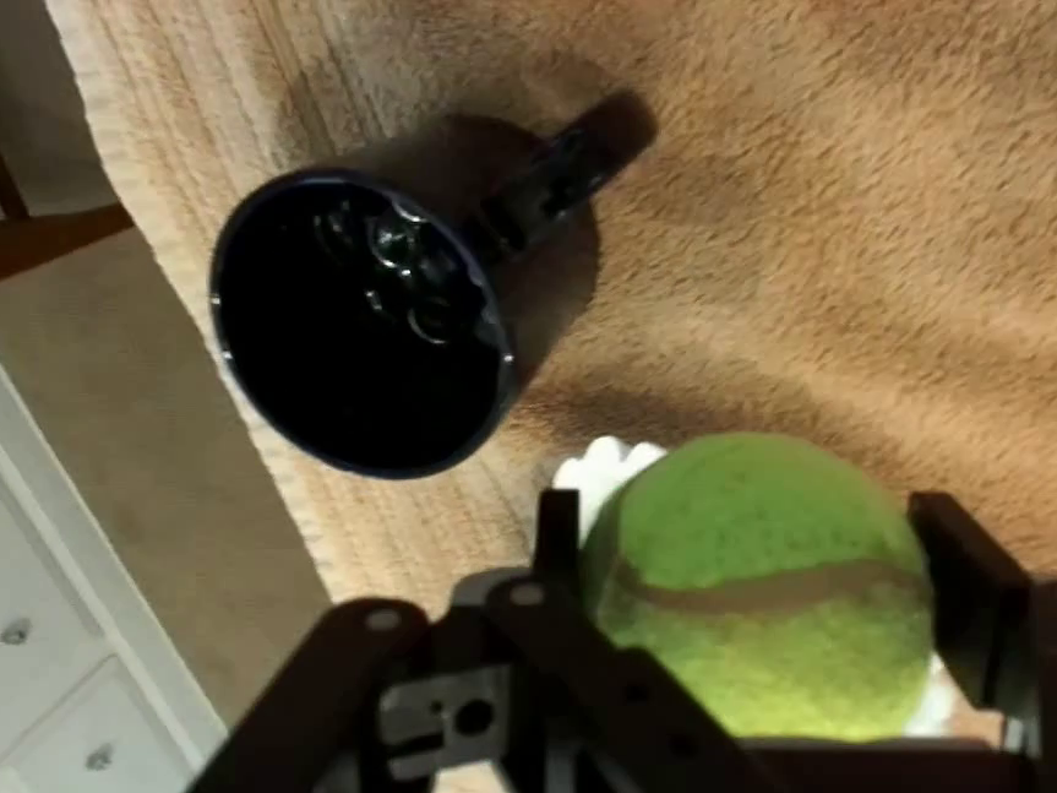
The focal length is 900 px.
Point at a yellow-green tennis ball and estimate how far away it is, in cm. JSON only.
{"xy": [756, 568], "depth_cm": 14.2}
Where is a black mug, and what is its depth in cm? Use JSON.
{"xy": [407, 259], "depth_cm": 24.0}
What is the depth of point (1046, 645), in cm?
10.5
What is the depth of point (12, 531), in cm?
150.5
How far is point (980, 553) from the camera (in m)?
0.137
